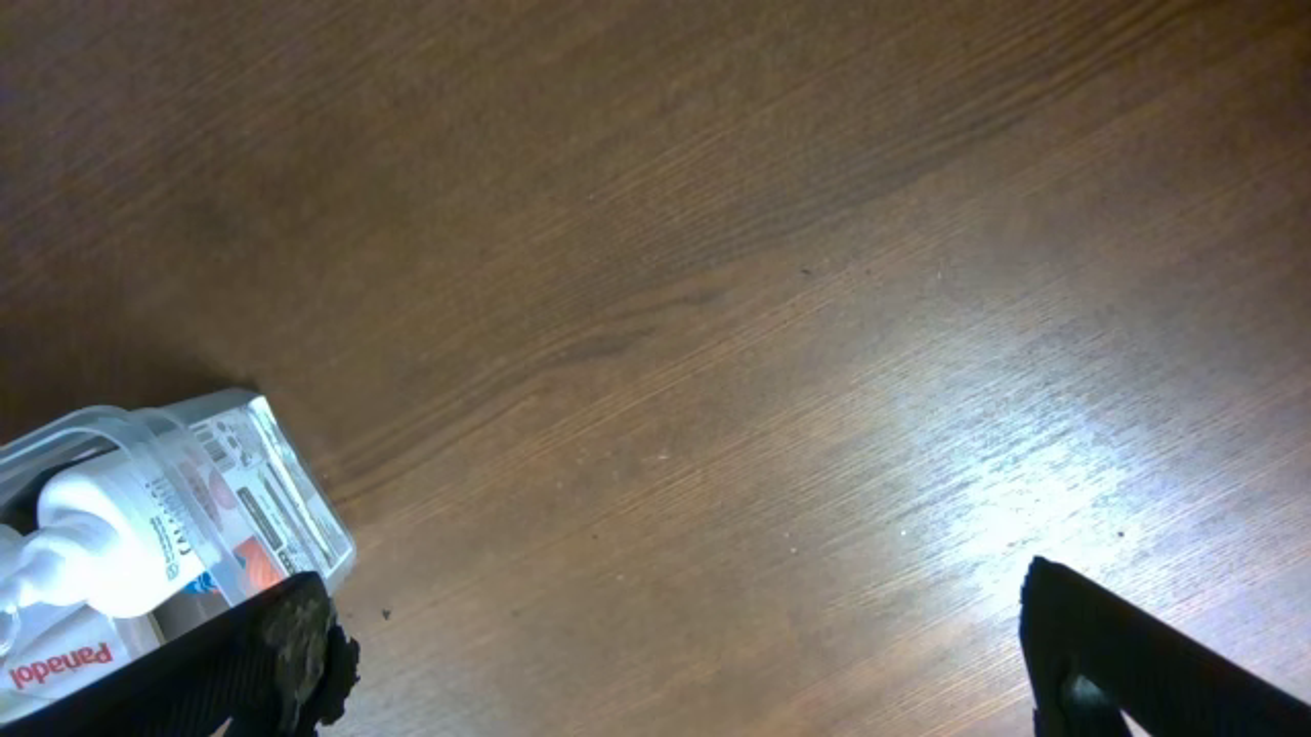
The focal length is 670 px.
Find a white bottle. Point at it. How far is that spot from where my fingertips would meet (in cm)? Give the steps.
Where the fingertips would meet: at (648, 610), depth ~ 9.5 cm
White bottle: at (107, 555), depth ~ 24.4 cm
Ahead = object depth - fingertip depth = 24.4 - 9.5 = 14.9 cm
Right of the fingertips ~ -20.1 cm
Down from the fingertips ~ 3.5 cm
Total distance = sqrt(ahead**2 + right**2 + down**2) = sqrt(14.9**2 + (-20.1)**2 + 3.5**2) = 25.3 cm
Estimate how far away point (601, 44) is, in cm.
30.8
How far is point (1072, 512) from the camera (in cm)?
35.1
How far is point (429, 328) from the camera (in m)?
0.33
